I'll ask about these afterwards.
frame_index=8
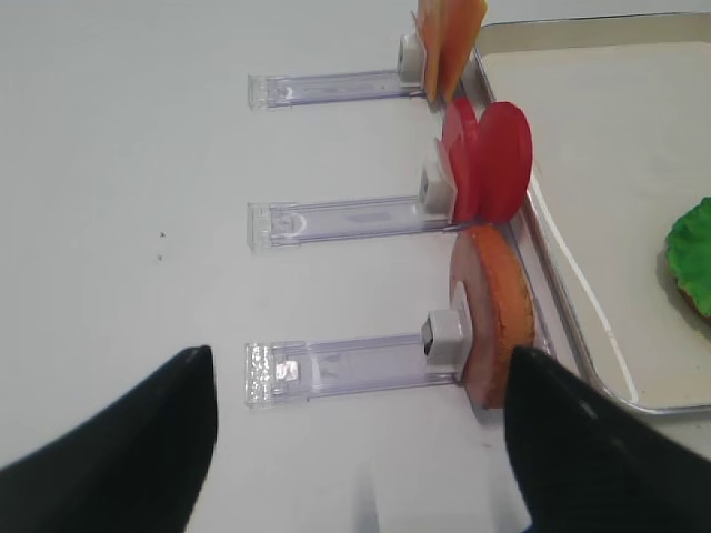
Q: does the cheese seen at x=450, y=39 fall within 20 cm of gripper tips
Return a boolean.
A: False
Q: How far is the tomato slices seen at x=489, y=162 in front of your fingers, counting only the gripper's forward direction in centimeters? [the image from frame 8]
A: Roughly 24.1 cm.
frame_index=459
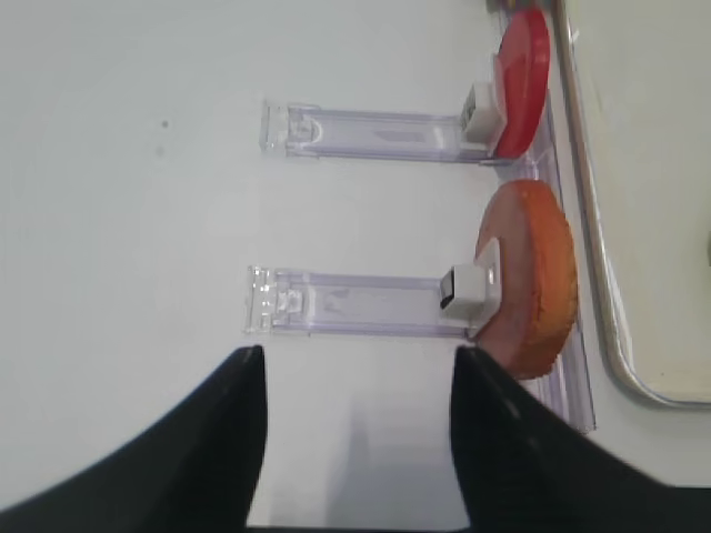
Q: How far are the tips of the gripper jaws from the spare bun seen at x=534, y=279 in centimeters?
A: Roughly 12.3 cm.
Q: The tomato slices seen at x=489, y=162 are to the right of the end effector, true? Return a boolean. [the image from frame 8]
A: True
